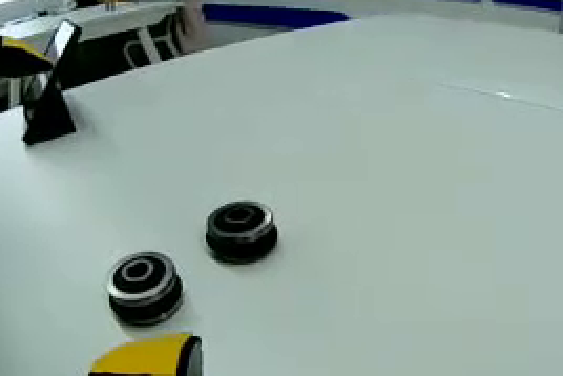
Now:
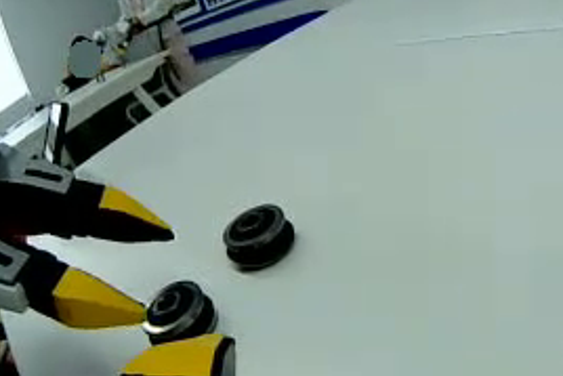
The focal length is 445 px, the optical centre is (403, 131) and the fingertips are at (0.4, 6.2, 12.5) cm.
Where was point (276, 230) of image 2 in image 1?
[262, 231]
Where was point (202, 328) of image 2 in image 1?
[169, 305]
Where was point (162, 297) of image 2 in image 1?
[133, 263]
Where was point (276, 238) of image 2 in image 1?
[260, 239]
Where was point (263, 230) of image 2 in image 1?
[250, 227]
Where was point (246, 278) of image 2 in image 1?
[221, 268]
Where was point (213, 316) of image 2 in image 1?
[180, 297]
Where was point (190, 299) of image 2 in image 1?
[161, 273]
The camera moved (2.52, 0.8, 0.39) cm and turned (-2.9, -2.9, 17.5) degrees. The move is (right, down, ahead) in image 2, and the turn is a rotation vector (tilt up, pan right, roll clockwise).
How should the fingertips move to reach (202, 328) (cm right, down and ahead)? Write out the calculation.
Match in image 1: (169, 305)
Lens distortion: too large to triangulate
Depth by eye ≈ 19.5 cm
Right of the camera ≈ -10.3 cm
Down from the camera ≈ 10.1 cm
From the fingertips = (right, down, depth) − fingertips = (-10.3, 10.1, 19.5) − (0.4, 6.2, 12.5) = (-10.7, 3.9, 7.0) cm
If I closed now, would that point be between the fingertips? no
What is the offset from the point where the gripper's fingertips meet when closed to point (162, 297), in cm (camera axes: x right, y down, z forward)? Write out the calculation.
Match in image 1: (133, 263)
Lens distortion: too large to triangulate
Depth by eye ≈ 20.6 cm
Right of the camera ≈ -13.2 cm
Down from the camera ≈ 9.1 cm
From the fingertips = (right, down, depth) − fingertips = (-13.2, 9.1, 20.6) − (0.4, 6.2, 12.5) = (-13.6, 2.9, 8.1) cm
If I closed now, would that point be between the fingertips? no
